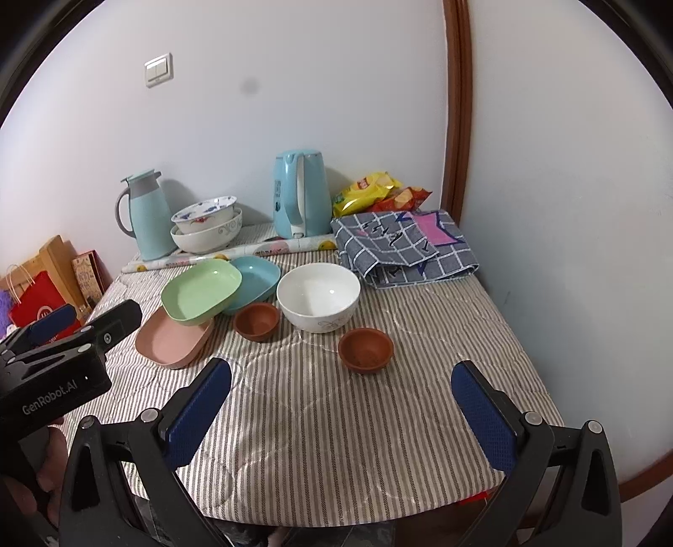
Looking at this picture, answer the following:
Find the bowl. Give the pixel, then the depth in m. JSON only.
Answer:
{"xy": [319, 297], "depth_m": 0.416}

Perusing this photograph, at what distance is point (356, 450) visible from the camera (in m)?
0.245

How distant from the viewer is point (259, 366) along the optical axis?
0.336 meters

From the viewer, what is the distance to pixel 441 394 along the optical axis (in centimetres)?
29.4

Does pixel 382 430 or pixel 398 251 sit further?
pixel 398 251

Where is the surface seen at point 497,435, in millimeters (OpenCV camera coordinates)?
(52, 50, 65)

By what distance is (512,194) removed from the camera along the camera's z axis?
455 mm

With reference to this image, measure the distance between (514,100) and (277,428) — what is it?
0.716 m

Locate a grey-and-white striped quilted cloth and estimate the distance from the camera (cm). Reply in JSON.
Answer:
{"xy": [337, 442], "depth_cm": 25.3}

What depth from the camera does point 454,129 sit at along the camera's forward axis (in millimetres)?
565

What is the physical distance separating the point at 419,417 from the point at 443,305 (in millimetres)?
210

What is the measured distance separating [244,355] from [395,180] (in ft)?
1.664

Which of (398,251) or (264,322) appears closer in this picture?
(264,322)

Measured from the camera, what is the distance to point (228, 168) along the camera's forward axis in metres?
0.605

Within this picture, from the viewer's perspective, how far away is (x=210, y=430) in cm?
25.5

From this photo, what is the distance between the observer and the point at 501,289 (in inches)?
21.72

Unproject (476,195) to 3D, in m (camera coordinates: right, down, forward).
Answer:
(0.365, -0.248, 0.603)

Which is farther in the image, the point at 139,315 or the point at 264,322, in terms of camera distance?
the point at 264,322

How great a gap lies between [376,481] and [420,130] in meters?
0.769
